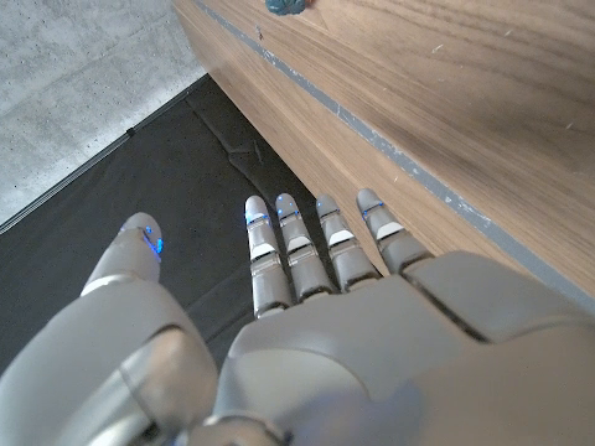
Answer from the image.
**How far is it from the point at x=25, y=312 over to the point at x=13, y=105?
(1) 14.4 inches (2) 22.1 inches**
2

**Is the point at x=521, y=231 or the point at x=13, y=105 the nearer one?
(1) the point at x=13, y=105 (2) the point at x=521, y=231**
2

**Quick one: depth of the point at x=82, y=268?
(1) 38.3 inches (2) 26.8 inches**
2

**How far from the camera would you say the point at x=25, y=312 is?
(1) 25.4 inches (2) 40.8 inches (3) 9.8 inches (4) 15.8 inches**
1

**What is the distance between the camera and the point at x=481, y=46?
(1) 3.7 inches (2) 1.2 inches (3) 6.6 inches (4) 2.1 inches**
3

**I need to know which of the point at x=247, y=276 and the point at x=232, y=192 is farther from the camera.
(1) the point at x=232, y=192 (2) the point at x=247, y=276**
1

